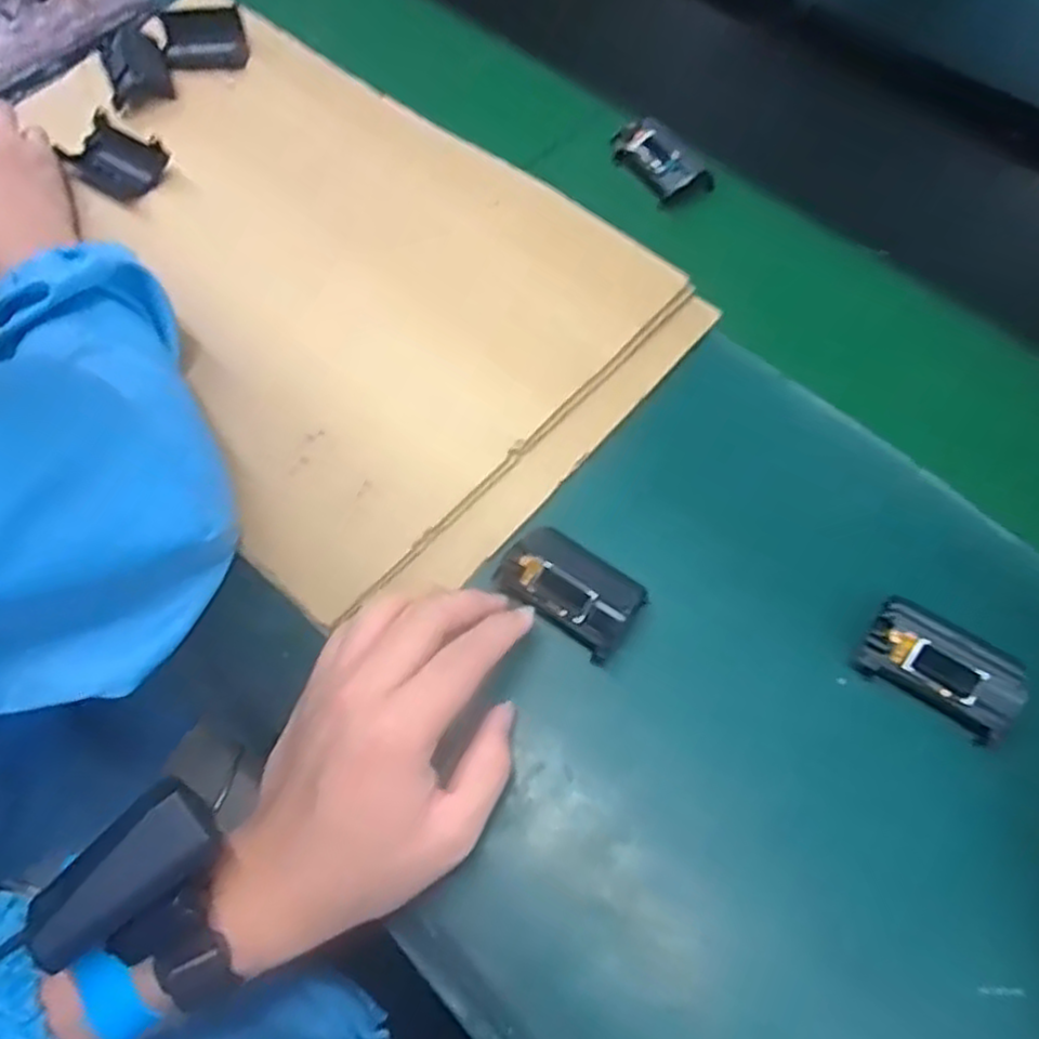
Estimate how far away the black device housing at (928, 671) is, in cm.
36.9
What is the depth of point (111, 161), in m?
0.542
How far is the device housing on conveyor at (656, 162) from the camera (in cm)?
54.6
